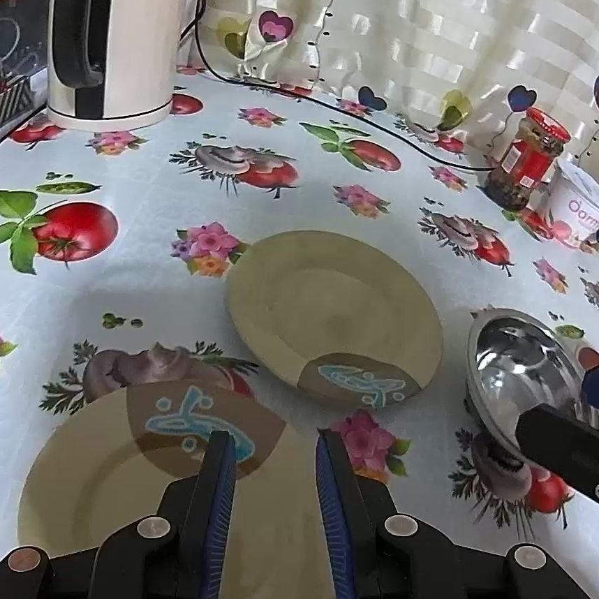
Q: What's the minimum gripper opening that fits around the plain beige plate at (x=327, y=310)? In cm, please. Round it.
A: 15 centimeters
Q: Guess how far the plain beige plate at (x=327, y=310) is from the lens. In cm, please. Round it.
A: 29 centimeters
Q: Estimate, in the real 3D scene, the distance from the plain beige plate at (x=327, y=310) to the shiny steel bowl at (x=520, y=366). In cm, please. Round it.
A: 16 centimeters
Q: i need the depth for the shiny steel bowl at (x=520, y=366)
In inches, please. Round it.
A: 12 inches
